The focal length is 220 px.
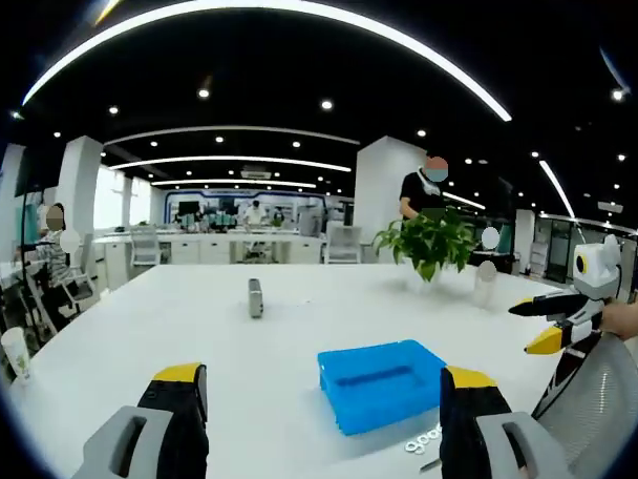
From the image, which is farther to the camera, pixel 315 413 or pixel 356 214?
pixel 356 214

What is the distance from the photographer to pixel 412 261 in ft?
2.404

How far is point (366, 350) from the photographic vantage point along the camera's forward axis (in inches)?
11.43

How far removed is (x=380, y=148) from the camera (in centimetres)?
331.7

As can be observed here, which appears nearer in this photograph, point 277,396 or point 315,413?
point 315,413

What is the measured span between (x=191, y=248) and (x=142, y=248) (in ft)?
2.467

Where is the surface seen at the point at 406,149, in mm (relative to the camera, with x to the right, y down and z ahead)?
(1398, -1491, 3199)

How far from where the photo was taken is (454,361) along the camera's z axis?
0.310 m

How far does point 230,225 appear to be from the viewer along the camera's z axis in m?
5.442

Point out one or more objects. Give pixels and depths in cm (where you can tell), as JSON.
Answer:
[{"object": "container", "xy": [382, 380], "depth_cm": 27.5}, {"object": "paper cup", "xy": [15, 351]}]

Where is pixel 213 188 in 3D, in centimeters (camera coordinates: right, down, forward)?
(-289.1, -145.2, 550.6)

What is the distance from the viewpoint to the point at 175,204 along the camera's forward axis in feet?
17.684

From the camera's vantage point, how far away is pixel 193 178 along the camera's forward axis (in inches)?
213.39

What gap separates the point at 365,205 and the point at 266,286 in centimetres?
315.9

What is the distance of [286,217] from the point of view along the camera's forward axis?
5762 millimetres

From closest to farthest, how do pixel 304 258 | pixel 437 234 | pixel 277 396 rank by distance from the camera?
pixel 277 396 → pixel 437 234 → pixel 304 258

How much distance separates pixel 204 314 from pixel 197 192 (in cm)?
607.4

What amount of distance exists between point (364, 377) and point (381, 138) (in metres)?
3.987
